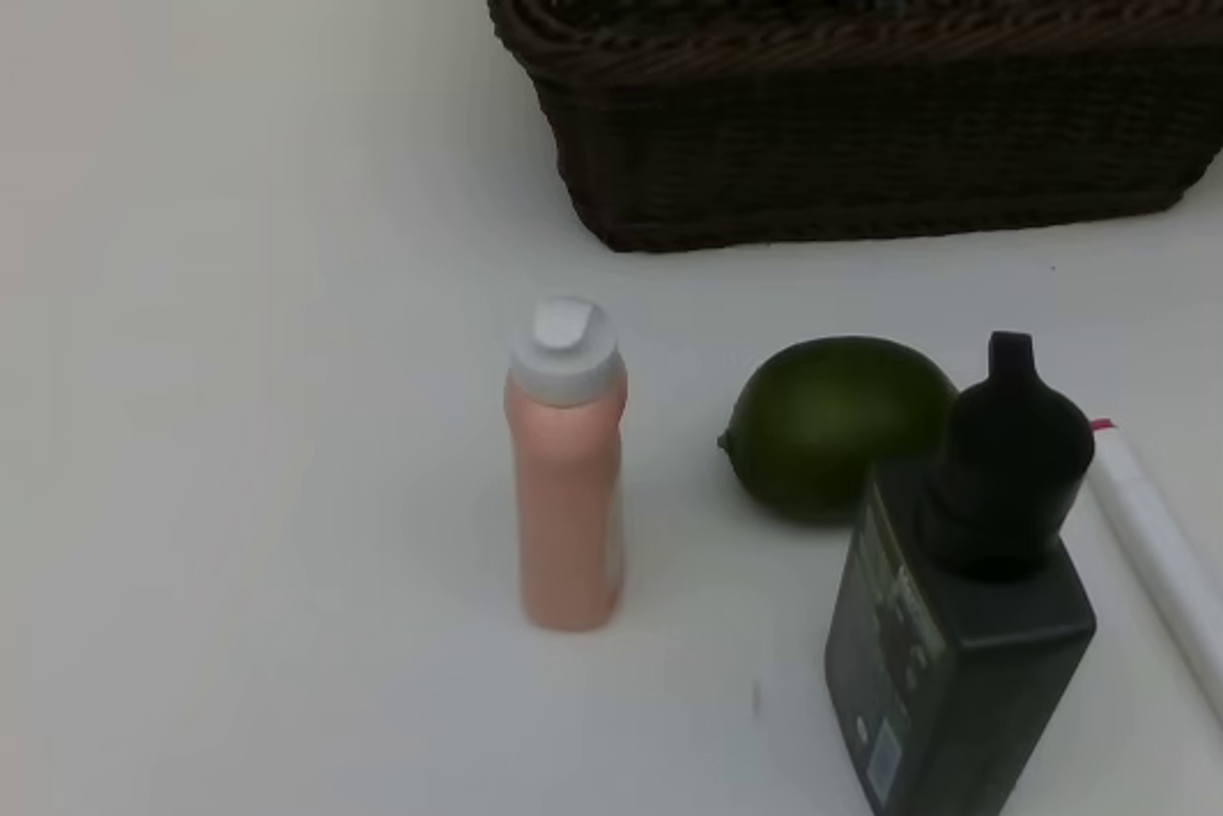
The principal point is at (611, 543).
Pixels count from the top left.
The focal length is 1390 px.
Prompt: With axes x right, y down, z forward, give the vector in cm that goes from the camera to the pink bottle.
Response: (-1.1, -4.1, 35.1)

